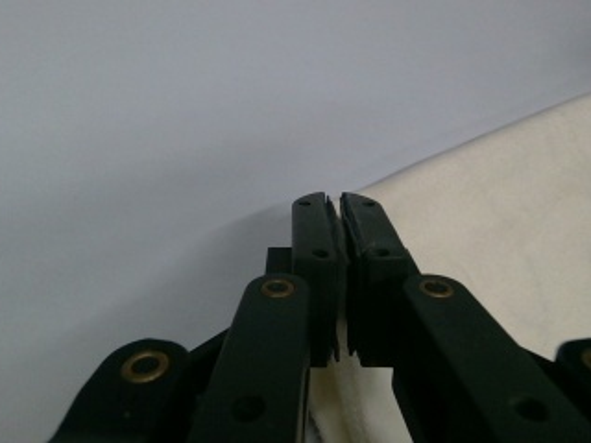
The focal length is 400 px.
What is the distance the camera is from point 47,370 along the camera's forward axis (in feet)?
0.29

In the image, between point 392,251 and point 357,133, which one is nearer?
point 392,251

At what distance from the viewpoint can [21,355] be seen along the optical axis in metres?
0.09

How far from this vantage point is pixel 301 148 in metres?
0.13

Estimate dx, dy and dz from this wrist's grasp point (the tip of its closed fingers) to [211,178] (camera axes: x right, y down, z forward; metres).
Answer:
(-0.037, -0.020, 0.005)

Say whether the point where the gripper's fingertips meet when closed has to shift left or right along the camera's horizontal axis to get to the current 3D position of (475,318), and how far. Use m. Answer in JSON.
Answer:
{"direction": "right", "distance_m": 0.017}

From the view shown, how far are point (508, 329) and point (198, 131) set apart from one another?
0.350 feet

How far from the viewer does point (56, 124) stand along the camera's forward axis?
0.11 metres

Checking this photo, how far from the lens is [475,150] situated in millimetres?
153

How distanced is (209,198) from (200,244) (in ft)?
0.05

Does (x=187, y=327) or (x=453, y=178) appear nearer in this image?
(x=187, y=327)

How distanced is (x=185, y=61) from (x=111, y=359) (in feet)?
0.34

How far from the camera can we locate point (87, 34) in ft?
0.42

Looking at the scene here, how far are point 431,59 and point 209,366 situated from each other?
15.8 centimetres

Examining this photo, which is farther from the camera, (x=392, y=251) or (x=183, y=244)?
(x=183, y=244)

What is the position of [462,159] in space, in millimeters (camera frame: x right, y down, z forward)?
(63, -23, 149)

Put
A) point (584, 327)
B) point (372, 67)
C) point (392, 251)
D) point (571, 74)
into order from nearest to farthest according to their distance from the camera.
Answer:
1. point (392, 251)
2. point (584, 327)
3. point (372, 67)
4. point (571, 74)

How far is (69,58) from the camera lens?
0.12 metres

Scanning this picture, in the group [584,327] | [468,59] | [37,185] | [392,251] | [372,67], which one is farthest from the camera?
[468,59]

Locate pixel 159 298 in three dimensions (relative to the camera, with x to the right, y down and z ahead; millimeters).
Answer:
(-34, 19, 100)

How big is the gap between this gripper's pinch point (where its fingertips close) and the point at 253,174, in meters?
0.03

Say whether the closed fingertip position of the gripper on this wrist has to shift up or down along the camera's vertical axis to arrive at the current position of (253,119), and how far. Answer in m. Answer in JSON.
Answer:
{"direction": "up", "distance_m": 0.041}

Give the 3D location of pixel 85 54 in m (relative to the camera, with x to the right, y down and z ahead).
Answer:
(-0.065, -0.052, 0.125)

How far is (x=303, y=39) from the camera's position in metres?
0.15

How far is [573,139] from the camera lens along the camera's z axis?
17.4 centimetres

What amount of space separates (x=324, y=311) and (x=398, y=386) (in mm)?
20

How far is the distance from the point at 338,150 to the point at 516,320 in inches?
3.02
